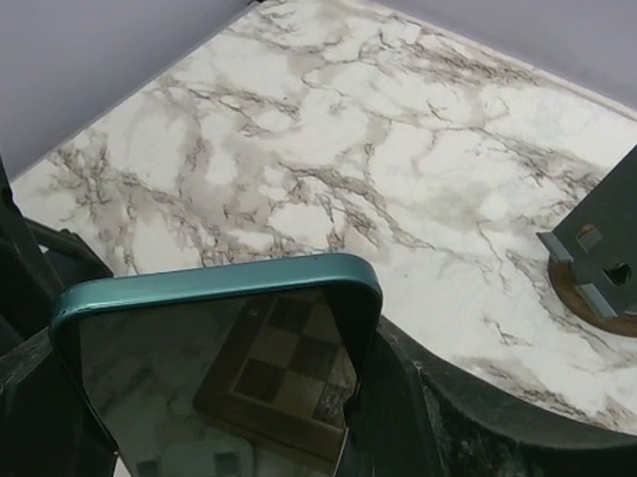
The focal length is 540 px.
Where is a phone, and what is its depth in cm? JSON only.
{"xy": [220, 371], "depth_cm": 12.6}
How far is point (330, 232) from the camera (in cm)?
44.1
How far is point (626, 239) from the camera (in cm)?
31.5
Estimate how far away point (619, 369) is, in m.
0.339
